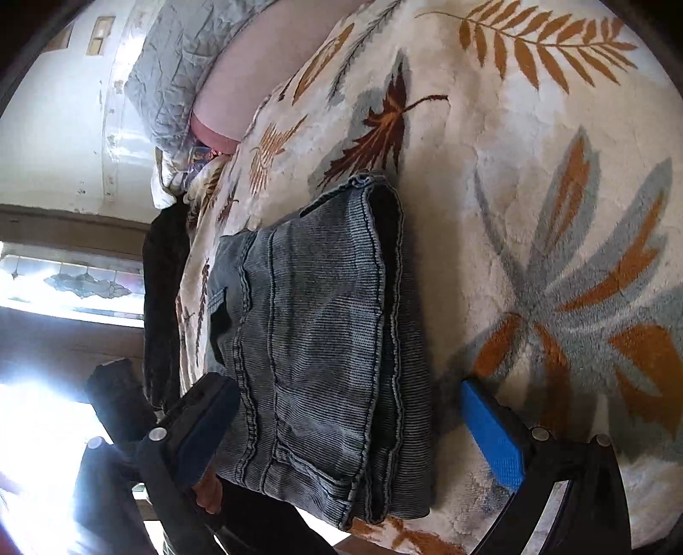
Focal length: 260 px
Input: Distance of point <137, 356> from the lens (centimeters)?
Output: Around 91.7 cm.
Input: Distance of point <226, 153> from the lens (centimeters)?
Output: Around 59.7 cm.
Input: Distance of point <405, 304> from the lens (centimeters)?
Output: Around 11.5 cm.
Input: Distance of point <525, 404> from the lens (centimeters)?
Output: Around 7.6 cm.
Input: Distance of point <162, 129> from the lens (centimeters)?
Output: Around 48.3 cm.
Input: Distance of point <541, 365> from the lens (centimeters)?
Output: Around 7.3 cm.
